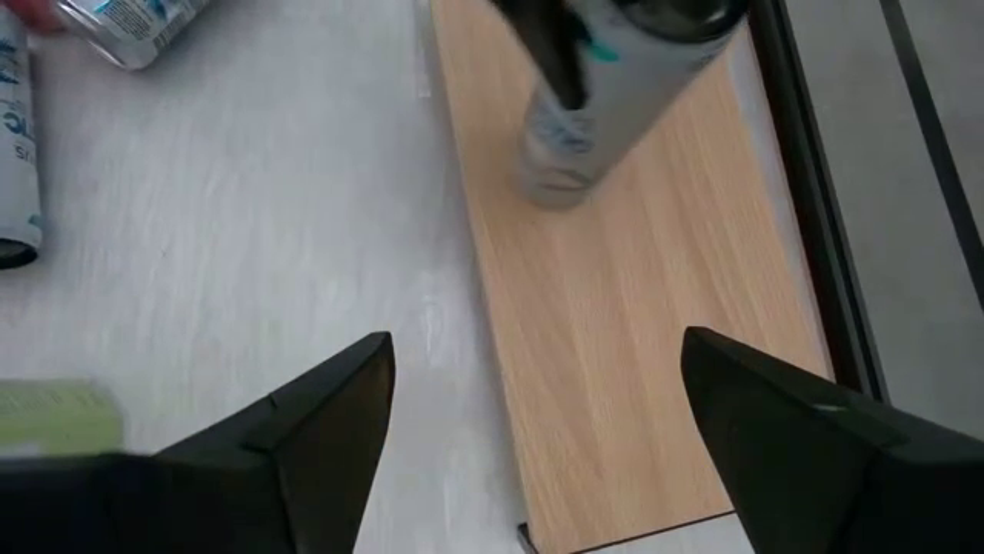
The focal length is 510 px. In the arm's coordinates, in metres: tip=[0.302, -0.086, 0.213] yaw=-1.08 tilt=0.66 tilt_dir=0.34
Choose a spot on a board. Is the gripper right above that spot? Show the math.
Board: pixel (646, 339)
Spot straight below the gripper: (470, 405)
Error right in the image ≈ 0.101 m
Error up in the image ≈ 0.037 m
Image right, in the arm's axes = (cos(yaw), sin(yaw)) = (cos(-1.08), sin(-1.08)) = (0.471, -0.882)
Image up, in the arm's axes = (-sin(yaw), cos(yaw)) = (0.882, 0.471)
Move = error right × image right + error up × image up = 0.101 × (0.471, -0.882) + 0.037 × (0.882, 0.471) = (0.080, -0.072) m
Goal = tip + move = (0.302, -0.086) + (0.080, -0.072) = (0.382, -0.158) m
Length of the move = √(0.080² + (-0.072)²) = 0.108 m
Lined up (within 0.02 m)? 0.108 ≥ 0.02, so no
